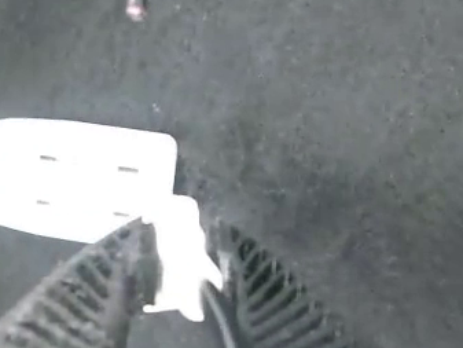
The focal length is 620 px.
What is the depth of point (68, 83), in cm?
17.5
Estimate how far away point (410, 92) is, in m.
0.17
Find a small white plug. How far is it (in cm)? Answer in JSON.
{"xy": [182, 274], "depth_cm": 12.2}
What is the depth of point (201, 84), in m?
0.17
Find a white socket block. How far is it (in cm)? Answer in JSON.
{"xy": [76, 182], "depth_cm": 15.9}
